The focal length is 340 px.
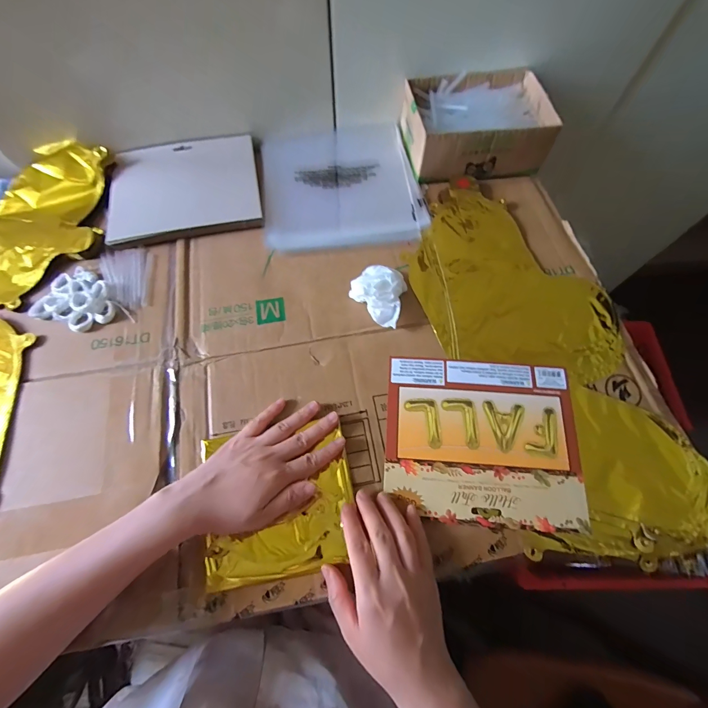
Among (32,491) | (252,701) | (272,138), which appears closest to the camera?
(252,701)

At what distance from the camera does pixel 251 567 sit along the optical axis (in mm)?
311

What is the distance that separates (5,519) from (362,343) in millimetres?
386

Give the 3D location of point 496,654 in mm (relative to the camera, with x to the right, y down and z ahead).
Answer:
(238, 503, 575)

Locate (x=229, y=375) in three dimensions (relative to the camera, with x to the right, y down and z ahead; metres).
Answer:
(-0.136, 0.023, 0.378)

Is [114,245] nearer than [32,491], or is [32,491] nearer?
[32,491]

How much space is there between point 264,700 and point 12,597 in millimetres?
218

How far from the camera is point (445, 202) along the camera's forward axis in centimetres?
47.2

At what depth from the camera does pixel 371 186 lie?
1.597 feet

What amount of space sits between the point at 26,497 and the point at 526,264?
60.5 cm

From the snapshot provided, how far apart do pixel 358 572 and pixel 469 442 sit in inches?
6.27

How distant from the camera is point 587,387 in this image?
37.6 cm

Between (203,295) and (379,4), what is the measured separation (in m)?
0.560

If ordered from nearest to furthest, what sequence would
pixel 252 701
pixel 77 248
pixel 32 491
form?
pixel 252 701 < pixel 32 491 < pixel 77 248

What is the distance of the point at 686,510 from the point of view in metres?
0.326

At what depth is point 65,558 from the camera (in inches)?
10.43

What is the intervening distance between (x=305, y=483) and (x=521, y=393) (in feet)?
0.795

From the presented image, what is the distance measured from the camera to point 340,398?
0.371 meters

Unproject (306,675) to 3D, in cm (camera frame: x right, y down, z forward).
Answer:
(-4.5, 30.2, 32.3)

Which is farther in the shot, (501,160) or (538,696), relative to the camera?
(538,696)

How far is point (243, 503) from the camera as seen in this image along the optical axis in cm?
28.9

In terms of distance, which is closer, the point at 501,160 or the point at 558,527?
the point at 558,527

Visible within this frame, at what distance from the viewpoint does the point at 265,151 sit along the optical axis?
518mm
